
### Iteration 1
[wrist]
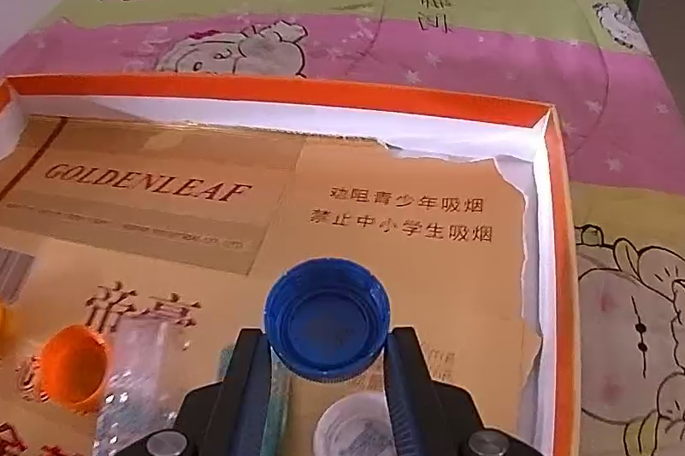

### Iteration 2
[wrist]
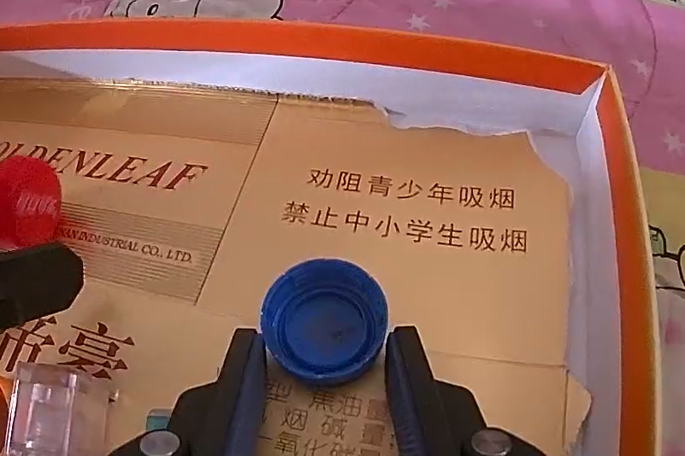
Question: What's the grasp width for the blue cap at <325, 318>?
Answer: ~3.1 cm

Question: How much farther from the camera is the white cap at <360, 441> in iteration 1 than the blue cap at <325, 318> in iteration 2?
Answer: 2.2 cm

